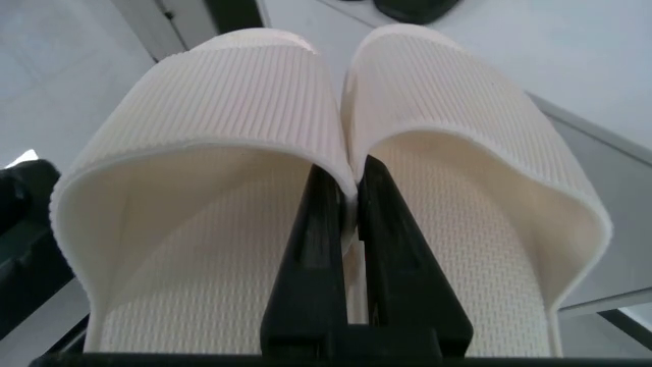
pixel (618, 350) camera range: 64.5 centimetres
